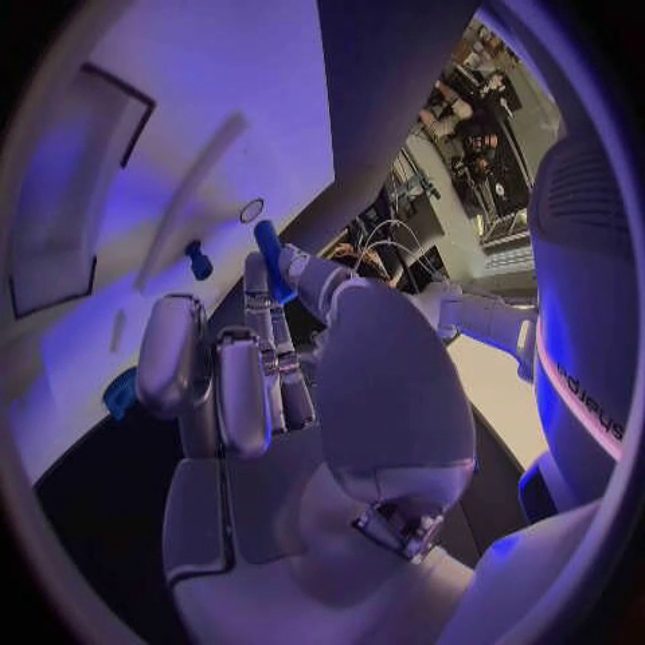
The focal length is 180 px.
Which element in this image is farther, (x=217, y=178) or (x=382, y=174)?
(x=382, y=174)

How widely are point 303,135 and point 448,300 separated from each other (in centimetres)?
44.4

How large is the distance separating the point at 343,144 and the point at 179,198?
0.155 metres

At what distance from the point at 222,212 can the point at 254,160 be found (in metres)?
0.036

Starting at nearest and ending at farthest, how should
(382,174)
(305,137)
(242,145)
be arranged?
(242,145) < (305,137) < (382,174)

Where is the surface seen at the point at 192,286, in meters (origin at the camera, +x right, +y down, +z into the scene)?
(-0.120, -0.026, 0.148)

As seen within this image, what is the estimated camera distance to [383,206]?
601mm

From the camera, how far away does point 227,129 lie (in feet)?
0.205

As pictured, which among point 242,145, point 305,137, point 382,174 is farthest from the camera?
point 382,174

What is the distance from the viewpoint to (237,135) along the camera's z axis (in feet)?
0.226

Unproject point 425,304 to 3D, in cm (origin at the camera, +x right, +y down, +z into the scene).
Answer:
(26.3, -3.2, 40.5)

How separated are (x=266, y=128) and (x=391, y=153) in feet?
0.932

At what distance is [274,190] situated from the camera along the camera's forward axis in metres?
0.138

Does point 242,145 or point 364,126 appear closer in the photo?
point 242,145

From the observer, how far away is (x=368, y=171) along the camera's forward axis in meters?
0.267

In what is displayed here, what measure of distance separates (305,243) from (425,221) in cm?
134.0

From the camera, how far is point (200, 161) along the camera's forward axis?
0.211 feet

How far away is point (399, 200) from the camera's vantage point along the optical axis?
1.281m

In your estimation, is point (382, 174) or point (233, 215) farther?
point (382, 174)

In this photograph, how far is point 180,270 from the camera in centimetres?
11.3

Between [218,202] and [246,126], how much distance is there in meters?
0.042

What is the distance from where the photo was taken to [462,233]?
222.9cm

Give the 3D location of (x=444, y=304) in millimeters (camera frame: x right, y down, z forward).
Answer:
(314, -32, 393)
